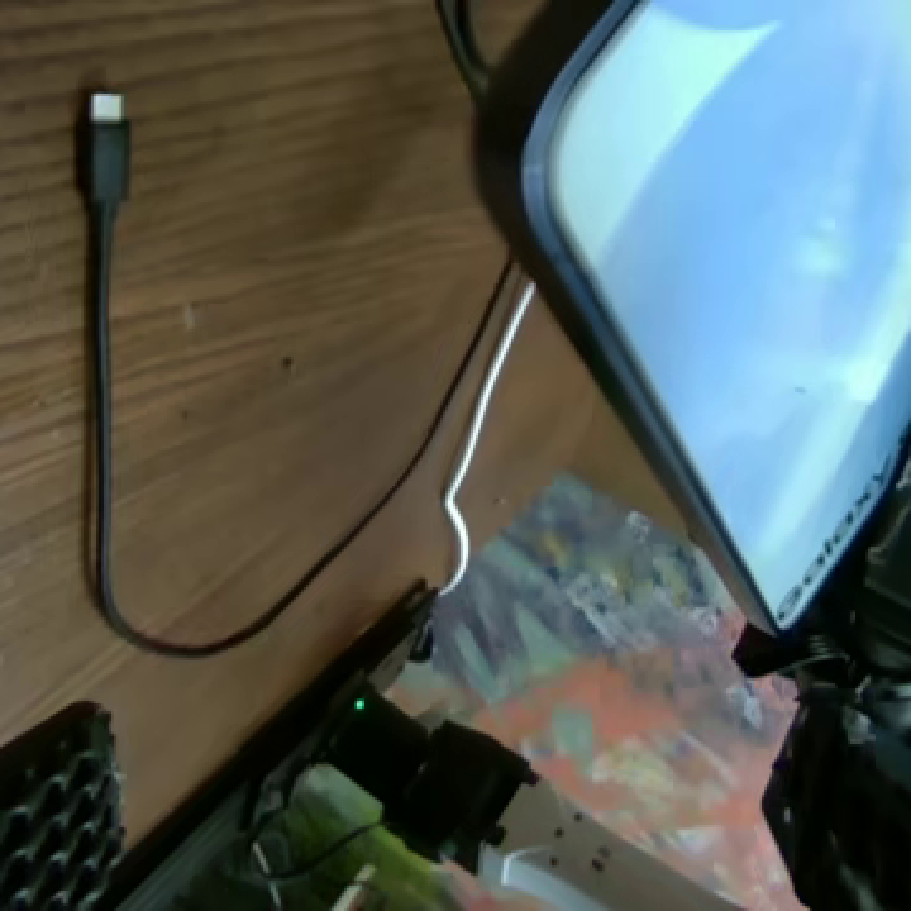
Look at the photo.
Q1. how far to strafe and how far to raise or lower to aim at the phone at column 730, row 142
Round it. Don't use digits.
A1. Right three centimetres, then up six centimetres

